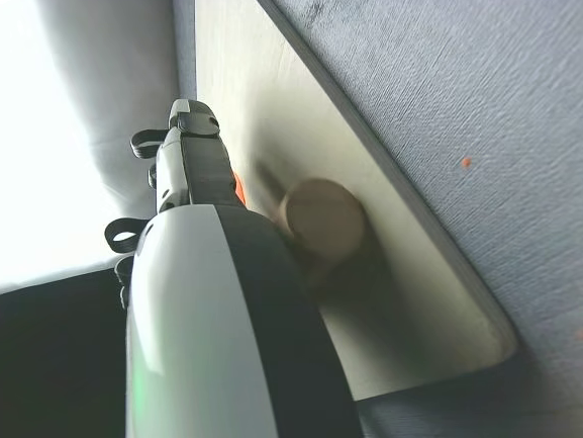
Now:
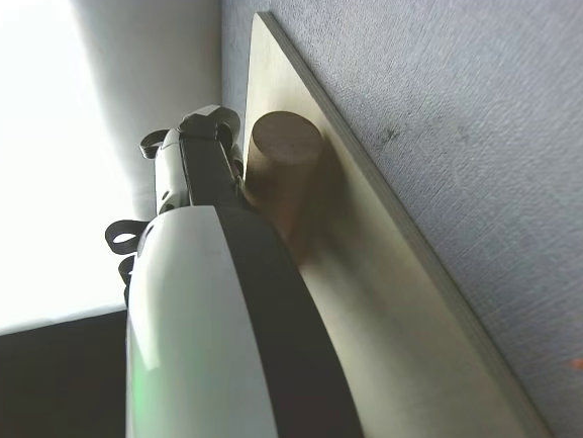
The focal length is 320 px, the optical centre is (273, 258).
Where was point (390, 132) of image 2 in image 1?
[316, 6]
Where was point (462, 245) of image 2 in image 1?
[376, 93]
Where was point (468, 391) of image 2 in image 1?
[387, 228]
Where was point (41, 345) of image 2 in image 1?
[9, 311]
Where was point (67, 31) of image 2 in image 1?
out of view
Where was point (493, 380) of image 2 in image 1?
[404, 205]
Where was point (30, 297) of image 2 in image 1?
out of view
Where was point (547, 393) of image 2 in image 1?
[445, 203]
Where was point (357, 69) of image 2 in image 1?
out of view
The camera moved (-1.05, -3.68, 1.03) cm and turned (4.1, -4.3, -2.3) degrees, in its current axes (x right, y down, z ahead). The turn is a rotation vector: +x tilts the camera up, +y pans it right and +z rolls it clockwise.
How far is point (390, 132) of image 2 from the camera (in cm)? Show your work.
In image 1: (316, 6)
Lens distortion: too large to triangulate
Depth by eye ≈ 9.7 cm
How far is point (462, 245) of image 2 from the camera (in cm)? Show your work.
In image 1: (376, 93)
Lens distortion: small
Corrected for the turn = (376, 93) rotated by (-4.1, 4.3, 2.3) degrees = (405, 122)
Parallax in y = 122 - 245 = -123 px
Pixels from centre = 122 - 258 = -136 px
Depth = (focal length * move down - pixels from centre * move ahead) / parallax = (320 * (-3.68) - (-136) * 1.03) / (-123) = (-1177.6 - (-140.08)) / (-123) = -1037.52 / (-123) = 8.4 cm
